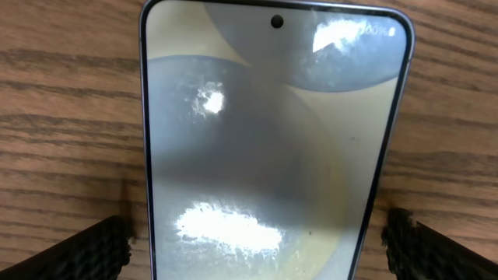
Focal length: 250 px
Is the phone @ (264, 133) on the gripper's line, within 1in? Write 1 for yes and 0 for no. 0
